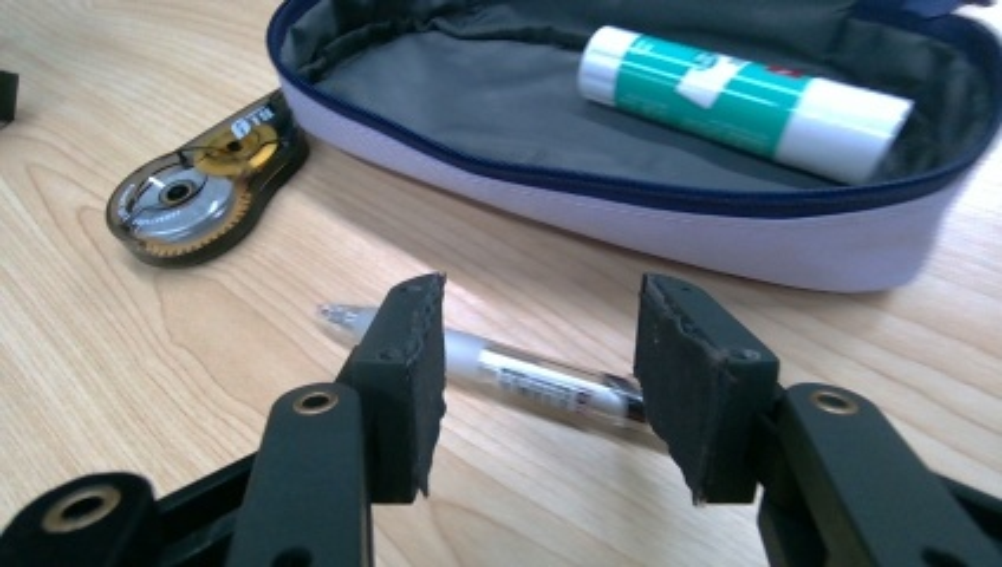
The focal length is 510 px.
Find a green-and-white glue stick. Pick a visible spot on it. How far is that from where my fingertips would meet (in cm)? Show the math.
Where the fingertips would meet: at (540, 323), depth ≈ 11.2 cm
Green-and-white glue stick: at (745, 105), depth ≈ 15.5 cm
Forward = object depth − fingertip depth = 15.5 − 11.2 = 4.3 cm
Right of the fingertips ≈ 6.6 cm
Down from the fingertips ≈ -6.3 cm
Straight-line distance = √(forward² + right² + down²) = √(4.3² + 6.6² + (-6.3)²) = 10.1 cm
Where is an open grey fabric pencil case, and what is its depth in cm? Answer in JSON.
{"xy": [710, 223], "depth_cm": 12.3}
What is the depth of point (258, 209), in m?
0.185
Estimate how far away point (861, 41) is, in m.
0.169
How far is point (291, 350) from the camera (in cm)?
15.1
